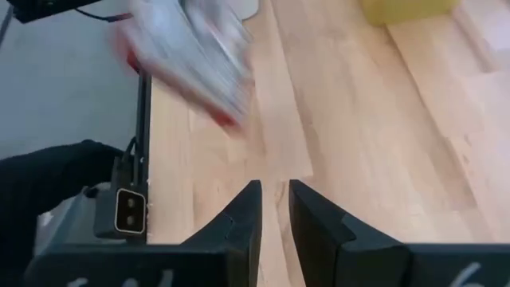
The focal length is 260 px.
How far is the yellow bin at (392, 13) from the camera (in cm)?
31.6
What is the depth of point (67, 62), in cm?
171.8
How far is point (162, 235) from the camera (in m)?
0.283
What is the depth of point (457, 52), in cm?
30.1
